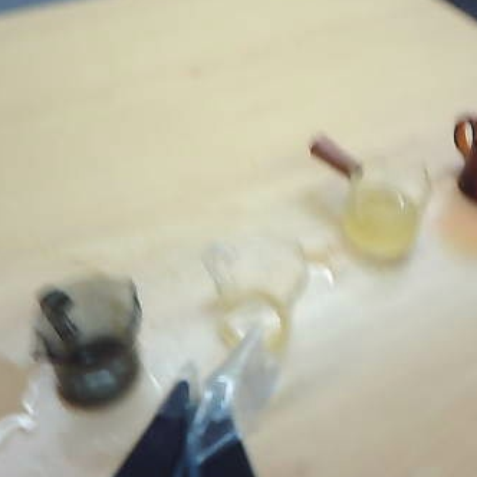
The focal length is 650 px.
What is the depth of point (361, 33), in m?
0.740
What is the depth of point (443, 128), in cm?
61.7
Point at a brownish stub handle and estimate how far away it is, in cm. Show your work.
Location: (325, 148)
Opposite edges: (312, 141), (358, 171)
Apparent size = sqrt((358 - 312)**2 + (171 - 141)**2) = 55 px
Actual size ~ 4.4 cm
Distance = focal length * actual size / apparent size = 650 * 4.4 / 55 = 52.0 cm
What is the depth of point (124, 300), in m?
0.383
